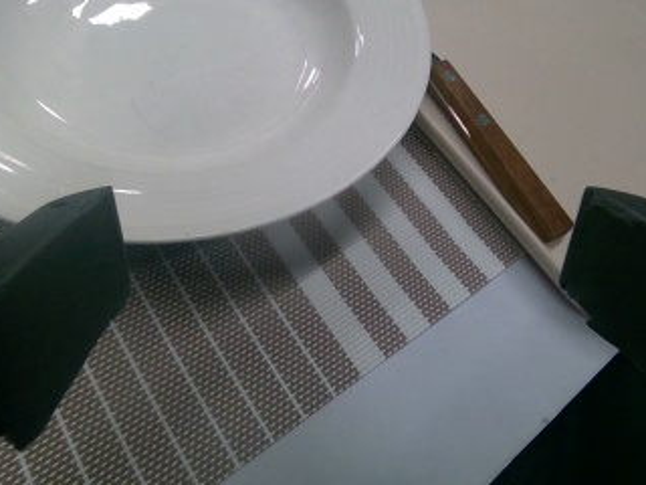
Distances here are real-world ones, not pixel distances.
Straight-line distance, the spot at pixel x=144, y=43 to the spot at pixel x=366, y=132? 112 millimetres
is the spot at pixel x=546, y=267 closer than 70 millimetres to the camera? no
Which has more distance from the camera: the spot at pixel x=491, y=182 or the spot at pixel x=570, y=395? the spot at pixel x=491, y=182
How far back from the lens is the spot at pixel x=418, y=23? 190 millimetres
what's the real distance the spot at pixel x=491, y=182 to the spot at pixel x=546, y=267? 44 millimetres
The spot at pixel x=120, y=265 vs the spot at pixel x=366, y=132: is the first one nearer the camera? yes
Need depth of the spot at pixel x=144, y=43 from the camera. 194 millimetres
